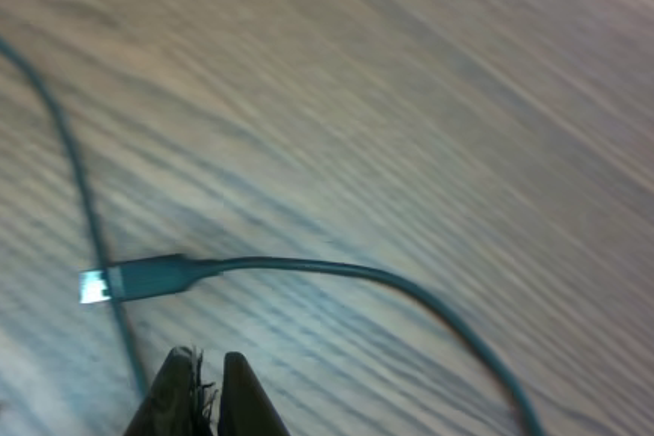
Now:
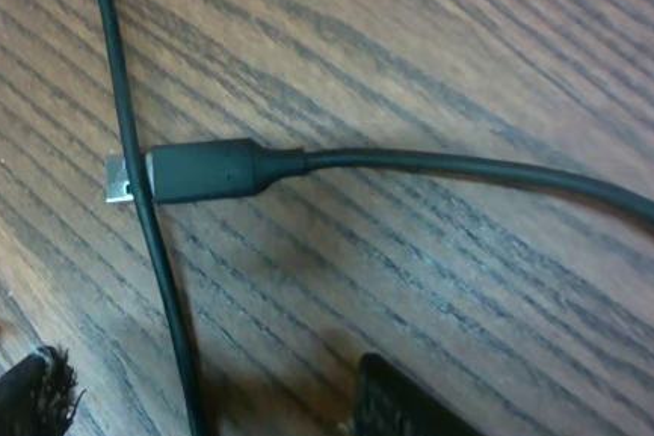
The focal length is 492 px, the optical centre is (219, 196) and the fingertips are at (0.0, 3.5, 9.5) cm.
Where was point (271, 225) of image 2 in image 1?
[197, 309]
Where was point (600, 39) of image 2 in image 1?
[378, 186]
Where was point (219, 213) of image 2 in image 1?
[162, 304]
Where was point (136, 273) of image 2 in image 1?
[106, 353]
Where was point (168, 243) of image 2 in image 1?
[129, 329]
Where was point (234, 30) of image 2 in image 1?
[164, 178]
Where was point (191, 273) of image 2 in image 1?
[145, 349]
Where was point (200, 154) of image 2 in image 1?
[151, 266]
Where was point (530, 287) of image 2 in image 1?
[355, 334]
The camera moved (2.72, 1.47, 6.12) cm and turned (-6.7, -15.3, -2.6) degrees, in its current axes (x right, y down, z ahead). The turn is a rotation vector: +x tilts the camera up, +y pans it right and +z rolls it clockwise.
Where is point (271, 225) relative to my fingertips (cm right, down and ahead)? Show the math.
In image 1: (197, 309)
Lens distortion: small
Without the rotation = (197, 309) rotated by (6.7, 15.3, 2.6) degrees = (326, 253)
Parallax in x = 326 − 271 = 55 px
Pixels from centre = 326 − 219 = 107 px
Depth = (focal length × move right − pixels from centre × move ahead) / parallax = (492 × 2.72 − 107 × 6.12) / 55 = (1338.24 − 654.84) / 55 = 683.4 / 55 = 12.4 cm
Right of the camera = (x − centre x) × depth / focal length = (271 − 219) × 12.4 / 492 = 1.3 cm
Down from the camera = (y − centre y) × depth / focal length = (225 − 196) × 12.4 / 492 = 0.7 cm
Offset = (right, down, depth) − fingertips = (1.3, 0.7, 12.4) − (0.0, 3.5, 9.5) = (1.3, -2.8, 2.9) cm
Between the fingers? no
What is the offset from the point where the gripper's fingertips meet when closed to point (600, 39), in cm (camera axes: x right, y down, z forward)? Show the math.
In image 1: (378, 186)
Lens distortion: small
Without the rotation = (378, 186) rotated by (6.7, 15.3, 2.6) degrees = (545, 134)
Parallax in y = 134 − 39 = 95 px
Pixels from centre = 134 − 196 = -62 px
Depth = (focal length × move down − pixels from centre × move ahead) / parallax = (492 × 1.47 − (-62) × 6.12) / 95 = (723.24 − (-379.44)) / 95 = 1102.68 / 95 = 11.6 cm
Right of the camera = (x − centre x) × depth / focal length = (600 − 219) × 11.6 / 492 = 9.0 cm
Down from the camera = (y − centre y) × depth / focal length = (39 − 196) × 11.6 / 492 = -3.7 cm
Offset = (right, down, depth) − fingertips = (9.0, -3.7, 11.6) − (0.0, 3.5, 9.5) = (9.0, -7.2, 2.1) cm
Between the fingers? no
